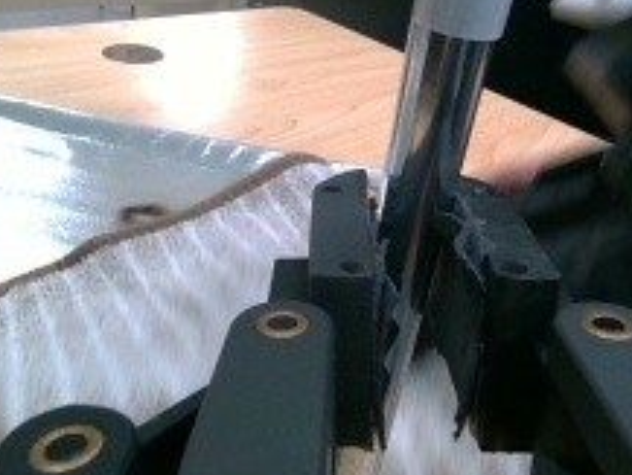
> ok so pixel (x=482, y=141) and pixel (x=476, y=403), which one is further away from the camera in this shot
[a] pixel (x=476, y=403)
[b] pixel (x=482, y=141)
[b]
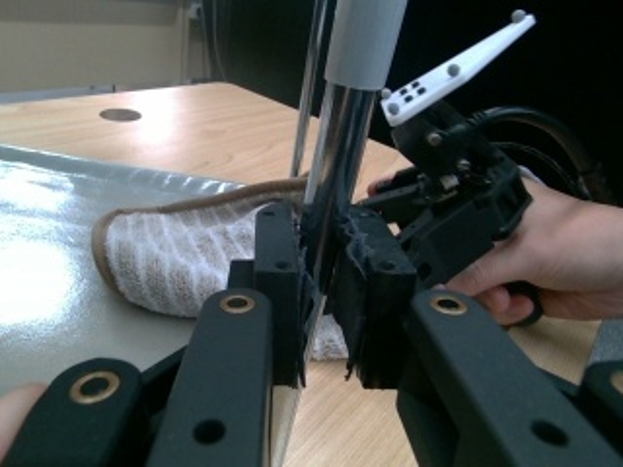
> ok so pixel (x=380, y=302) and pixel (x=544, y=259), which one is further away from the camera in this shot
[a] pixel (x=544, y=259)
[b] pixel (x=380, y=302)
[a]
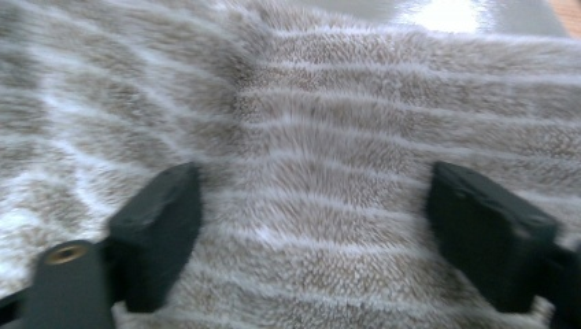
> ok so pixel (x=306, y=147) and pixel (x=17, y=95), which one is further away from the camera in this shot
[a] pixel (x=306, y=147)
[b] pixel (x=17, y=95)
[b]
